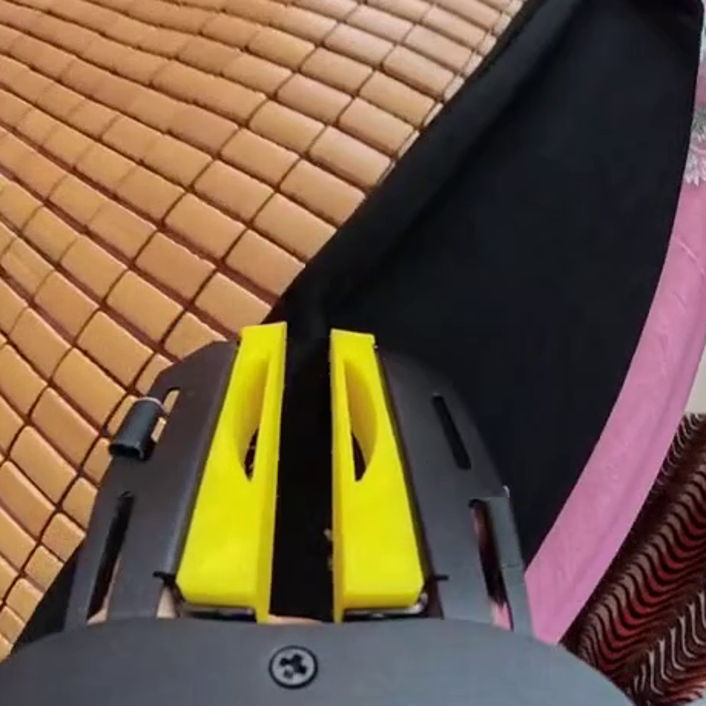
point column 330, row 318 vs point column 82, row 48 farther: point column 82, row 48
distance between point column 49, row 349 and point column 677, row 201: 36.3 centimeters
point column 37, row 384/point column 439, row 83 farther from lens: point column 439, row 83
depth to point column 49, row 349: 18.6 centimeters
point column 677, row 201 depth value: 20.9 centimeters
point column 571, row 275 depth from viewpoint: 19.4 centimeters
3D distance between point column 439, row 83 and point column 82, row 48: 25.4 centimeters
